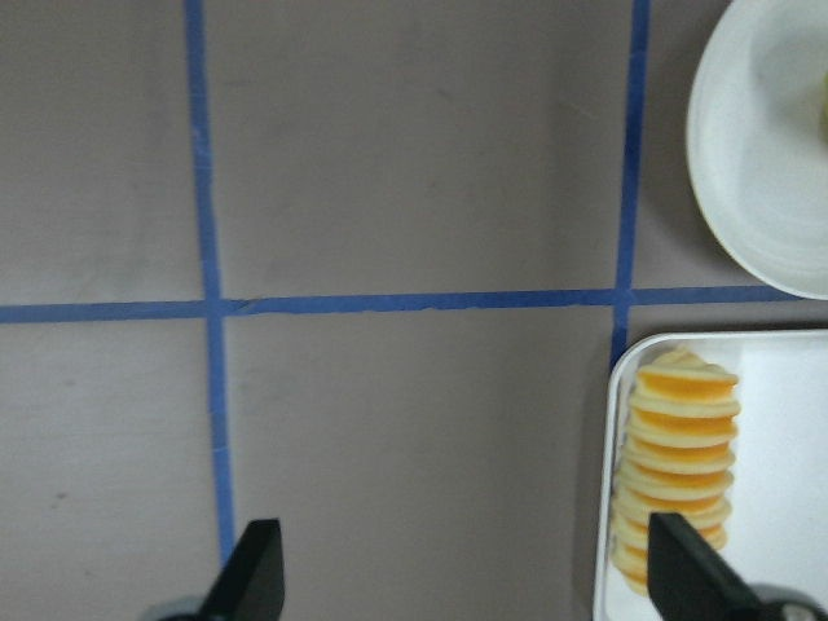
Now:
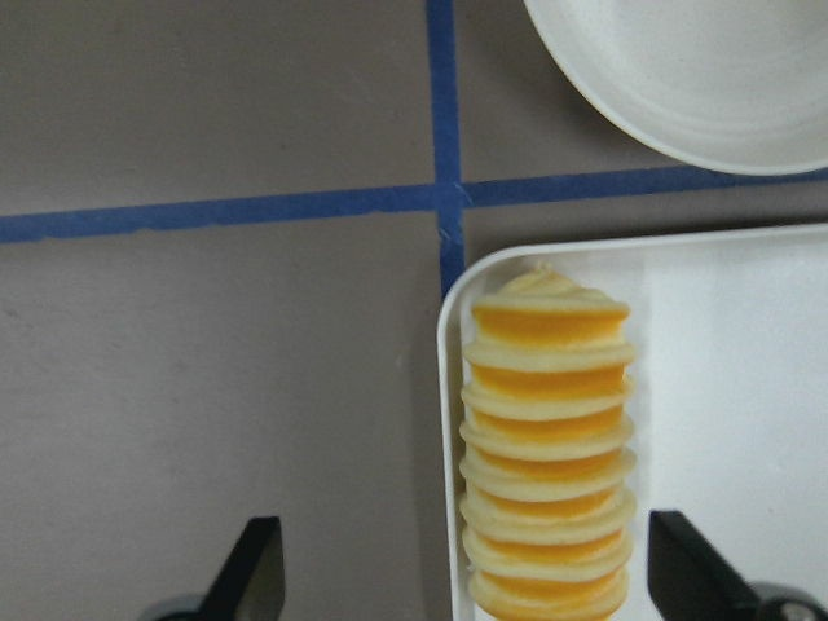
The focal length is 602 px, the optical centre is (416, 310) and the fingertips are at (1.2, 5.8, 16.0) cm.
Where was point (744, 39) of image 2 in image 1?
[816, 210]
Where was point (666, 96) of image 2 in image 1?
[765, 243]
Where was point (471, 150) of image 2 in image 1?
[640, 269]
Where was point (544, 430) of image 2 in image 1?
[684, 454]
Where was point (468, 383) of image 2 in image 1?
[632, 421]
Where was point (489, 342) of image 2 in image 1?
[652, 395]
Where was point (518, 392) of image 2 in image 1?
[669, 429]
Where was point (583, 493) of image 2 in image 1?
[704, 496]
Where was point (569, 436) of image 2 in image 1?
[699, 459]
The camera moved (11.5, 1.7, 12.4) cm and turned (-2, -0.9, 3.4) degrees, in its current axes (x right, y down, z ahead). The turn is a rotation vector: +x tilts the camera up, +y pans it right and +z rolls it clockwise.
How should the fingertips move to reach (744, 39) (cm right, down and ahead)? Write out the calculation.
In image 1: (816, 210)
Lens distortion: small
Corrected for the turn = (816, 210) rotated by (2, 0.9, -3.4) degrees = (825, 163)
Parallax in y = 163 - 39 = 124 px
Pixels from centre = 163 - 310 = -147 px
Depth = (focal length × move down - pixels from centre × move ahead) / parallax = (602 × 1.7 - (-147) × 12.4) / 124 = (1023.4 - (-1822.8)) / 124 = 2846.2 / 124 = 23.0 cm
Right of the camera = (x - centre x) × depth / focal length = (744 - 416) × 23.0 / 602 = 12.5 cm
Down from the camera = (y - centre y) × depth / focal length = (39 - 310) × 23.0 / 602 = -10.4 cm
Offset = (right, down, depth) - fingertips = (12.5, -10.4, 23.0) - (1.2, 5.8, 16.0) = (11.3, -16.2, 7.0) cm
Between the fingers? no
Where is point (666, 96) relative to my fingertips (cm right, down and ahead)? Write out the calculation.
In image 1: (765, 243)
Lens distortion: small
Corrected for the turn = (765, 243) rotated by (2, 0.9, -3.4) degrees = (774, 200)
Parallax in x = 774 - 666 = 108 px
Pixels from centre = 774 - 416 = 358 px
Depth = (focal length × move right - pixels from centre × move ahead) / parallax = (602 × 11.5 - 358 × 12.4) / 108 = (6923 - 4439.2) / 108 = 2483.8 / 108 = 23.0 cm
Right of the camera = (x - centre x) × depth / focal length = (666 - 416) × 23.0 / 602 = 9.6 cm
Down from the camera = (y - centre y) × depth / focal length = (96 - 310) × 23.0 / 602 = -8.2 cm
Offset = (right, down, depth) - fingertips = (9.6, -8.2, 23.0) - (1.2, 5.8, 16.0) = (8.4, -14.0, 7.0) cm
Between the fingers? no
